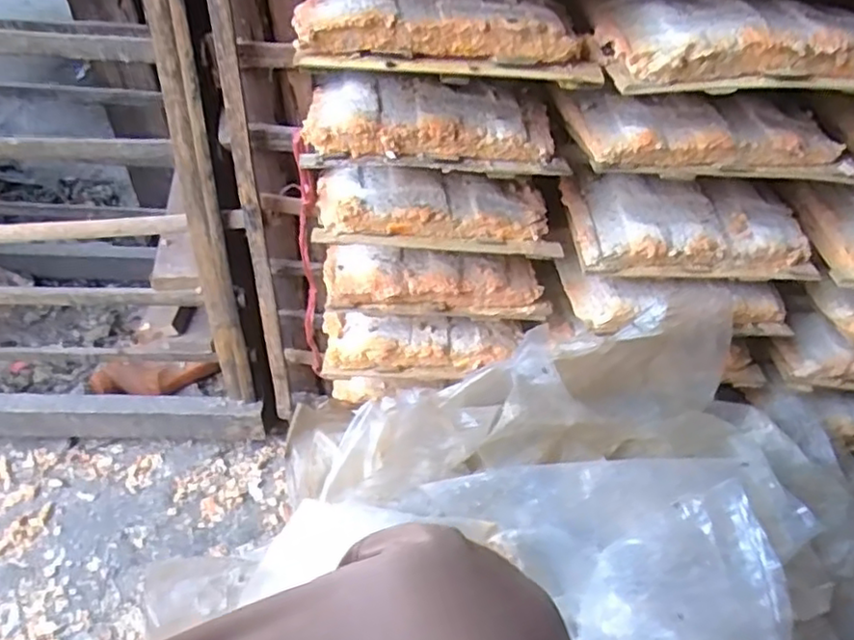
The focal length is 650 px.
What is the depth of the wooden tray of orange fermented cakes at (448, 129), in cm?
58.8
